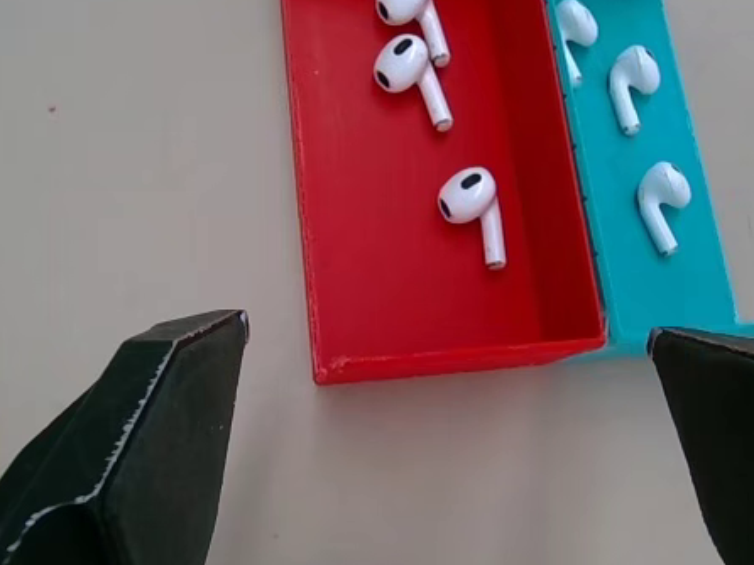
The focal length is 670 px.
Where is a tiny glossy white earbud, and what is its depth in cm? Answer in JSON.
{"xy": [663, 185], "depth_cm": 22.5}
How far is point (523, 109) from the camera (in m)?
0.213
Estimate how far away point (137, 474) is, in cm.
6.2
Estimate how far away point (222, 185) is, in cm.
19.2
